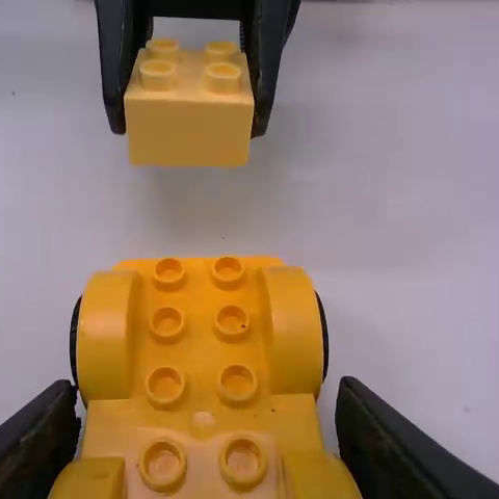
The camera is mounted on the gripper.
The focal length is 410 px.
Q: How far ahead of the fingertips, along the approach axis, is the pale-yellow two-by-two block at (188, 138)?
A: 37 millimetres ahead.
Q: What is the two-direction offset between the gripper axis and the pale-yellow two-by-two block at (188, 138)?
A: Move the gripper 5 millimetres to the left and 54 millimetres up.
